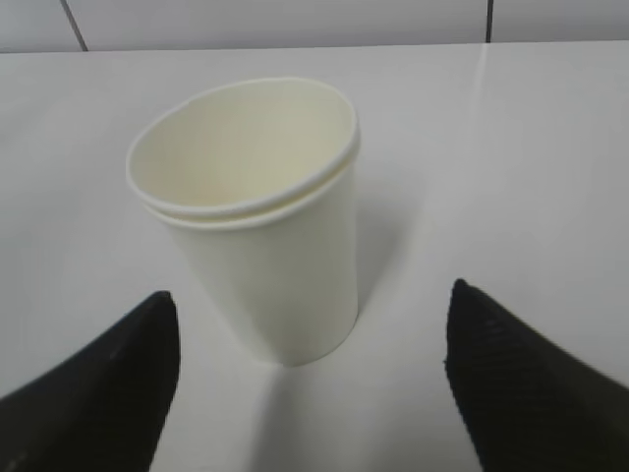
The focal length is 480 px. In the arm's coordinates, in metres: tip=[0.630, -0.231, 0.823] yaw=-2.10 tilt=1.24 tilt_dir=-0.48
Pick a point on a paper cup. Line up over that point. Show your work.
Paper cup: at (257, 221)
Going straight down, the gripper lands at: (335, 429)
Gap right in the image ≈ -0.012 m
Gap up in the image ≈ 0.023 m
Image right, in the arm's axes = (cos(yaw), sin(yaw)) = (cos(-2.10), sin(-2.10)) = (-0.505, -0.863)
Image up, in the arm's axes = (-sin(yaw), cos(yaw)) = (0.863, -0.505)
Move = gap right × image right + gap up × image up = -0.012 × (-0.505, -0.863) + 0.023 × (0.863, -0.505) = (0.026, -0.001) m
Target = tip + move = (0.630, -0.231) + (0.026, -0.001) = (0.656, -0.232) m
Distance to move = √(0.026² + (-0.001)²) = 0.026 m
Lined up to begin with (within 0.02 m)? 0.026 ≥ 0.02, so no
